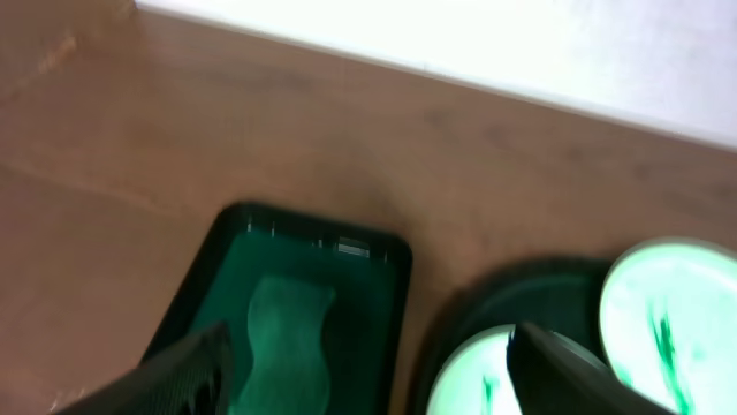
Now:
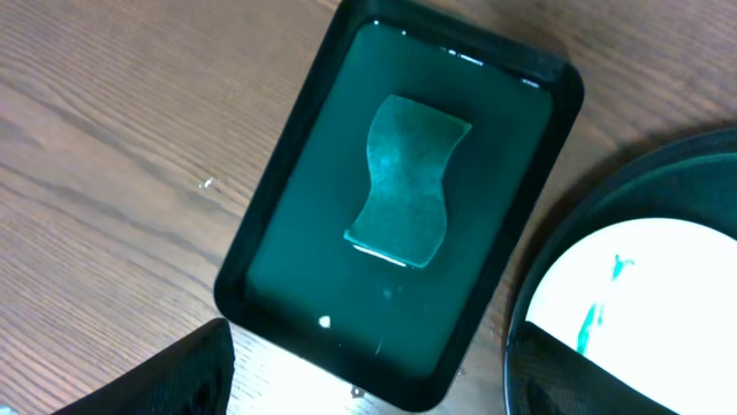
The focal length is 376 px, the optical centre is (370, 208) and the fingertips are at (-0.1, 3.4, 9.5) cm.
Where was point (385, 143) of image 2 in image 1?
[263, 316]
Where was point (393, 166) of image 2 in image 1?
[272, 335]
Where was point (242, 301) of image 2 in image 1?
out of view
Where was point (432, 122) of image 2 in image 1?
[302, 292]
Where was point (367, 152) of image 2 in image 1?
[248, 329]
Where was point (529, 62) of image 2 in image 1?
[370, 241]
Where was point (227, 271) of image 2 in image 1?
out of view
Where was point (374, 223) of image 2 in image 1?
[259, 394]
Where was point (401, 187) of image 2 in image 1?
[282, 354]
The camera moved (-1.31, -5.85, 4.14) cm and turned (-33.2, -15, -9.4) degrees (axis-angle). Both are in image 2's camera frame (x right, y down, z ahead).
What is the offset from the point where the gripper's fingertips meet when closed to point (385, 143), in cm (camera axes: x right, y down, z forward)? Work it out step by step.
Same point in image 1: (263, 316)
Lens distortion: small
With the camera's turn undone = (263, 316) rotated by (33.2, 15, 9.4) degrees = (368, 81)
Shift in y = 81 - 143 = -62 px
Pixels from centre = 81 - 208 = -127 px
Depth = (focal length × move down - pixels from centre × move ahead) / shift = (376 × (-5.85) - (-127) × 4.14) / (-62) = (-2199.6 - (-525.78)) / (-62) = -1673.82 / (-62) = 27.0 cm
Right of the camera = (x - centre x) × depth / focal length = (385 - 370) × 27.0 / 376 = 1.1 cm
Down from the camera = (y - centre y) × depth / focal length = (143 - 208) × 27.0 / 376 = -4.7 cm
From the fingertips = (right, down, depth) - fingertips = (1.1, -4.7, 27.0) - (-0.1, 3.4, 9.5) = (1.2, -8.1, 17.5) cm
If I closed now, would that point be between the fingertips? no
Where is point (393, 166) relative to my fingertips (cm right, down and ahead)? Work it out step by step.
Same point in image 1: (272, 335)
Lens distortion: small
With the camera's turn undone = (272, 335) rotated by (33.2, 15, 9.4) degrees = (375, 101)
Shift in y = 101 - 166 = -65 px
Pixels from centre = 101 - 208 = -107 px
Depth = (focal length × move down - pixels from centre × move ahead) / shift = (376 × (-5.85) - (-107) × 4.14) / (-65) = (-2199.6 - (-442.98)) / (-65) = -1756.62 / (-65) = 27.0 cm
Right of the camera = (x - centre x) × depth / focal length = (393 - 370) × 27.0 / 376 = 1.7 cm
Down from the camera = (y - centre y) × depth / focal length = (166 - 208) × 27.0 / 376 = -3.0 cm
From the fingertips = (right, down, depth) - fingertips = (1.7, -3.0, 27.0) - (-0.1, 3.4, 9.5) = (1.8, -6.4, 17.5) cm
If I closed now, would that point be between the fingertips? no
